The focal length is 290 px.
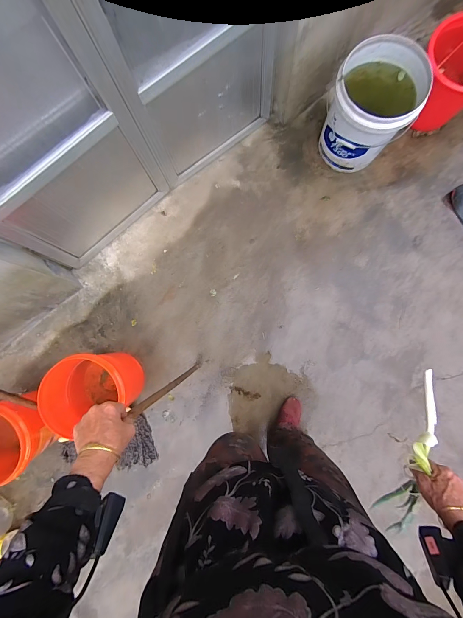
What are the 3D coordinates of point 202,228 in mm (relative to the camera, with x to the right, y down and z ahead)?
(-134, -371, 1316)

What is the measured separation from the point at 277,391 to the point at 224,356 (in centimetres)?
28.0

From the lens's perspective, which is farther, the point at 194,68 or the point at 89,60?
the point at 194,68

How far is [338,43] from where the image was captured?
110.7cm

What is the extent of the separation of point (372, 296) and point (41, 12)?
134.5 cm

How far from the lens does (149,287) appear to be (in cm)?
130.9

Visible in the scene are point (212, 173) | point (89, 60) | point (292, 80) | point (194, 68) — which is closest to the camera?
point (89, 60)

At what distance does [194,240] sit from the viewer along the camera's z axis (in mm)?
1316

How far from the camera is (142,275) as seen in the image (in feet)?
4.301

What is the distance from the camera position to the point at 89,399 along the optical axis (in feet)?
3.870

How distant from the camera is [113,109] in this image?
2.744 ft

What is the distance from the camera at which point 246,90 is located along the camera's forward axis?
1.106 meters

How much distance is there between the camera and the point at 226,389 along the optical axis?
4.188 feet

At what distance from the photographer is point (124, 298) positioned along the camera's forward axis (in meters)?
1.315

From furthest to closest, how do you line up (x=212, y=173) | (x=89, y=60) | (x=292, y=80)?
(x=212, y=173) > (x=292, y=80) > (x=89, y=60)

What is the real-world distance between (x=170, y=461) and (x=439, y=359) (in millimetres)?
1245

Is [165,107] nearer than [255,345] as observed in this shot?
Yes

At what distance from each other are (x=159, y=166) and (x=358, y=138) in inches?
30.30

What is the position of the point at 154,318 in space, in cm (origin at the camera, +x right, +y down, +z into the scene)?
(-35.1, 4.4, 131.1)

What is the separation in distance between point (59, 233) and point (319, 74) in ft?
4.033

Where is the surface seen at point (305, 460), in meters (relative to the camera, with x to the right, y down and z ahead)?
(0.190, 0.387, 0.733)

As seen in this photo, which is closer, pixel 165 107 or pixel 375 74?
pixel 165 107

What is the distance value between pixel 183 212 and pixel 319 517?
122.4 centimetres
